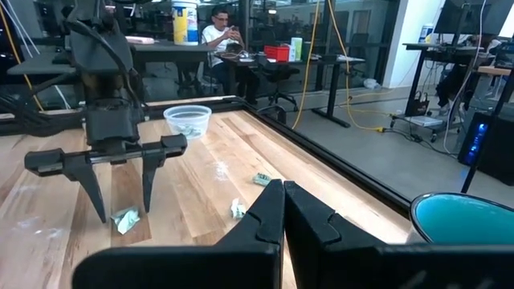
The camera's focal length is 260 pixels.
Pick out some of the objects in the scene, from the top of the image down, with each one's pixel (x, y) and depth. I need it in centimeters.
- white cylindrical container: [185, 13]; 118.1 cm
- black office chair: [359, 41]; 424.2 cm
- red plastic box: [281, 54]; 260.9 cm
- black standing desk: [465, 55]; 263.7 cm
- black standing desk: [41, 65]; 107.0 cm
- black office chair: [275, 75]; 282.2 cm
- black computer tower: [497, 160]; 214.6 cm
- teal bowl: [450, 218]; 23.2 cm

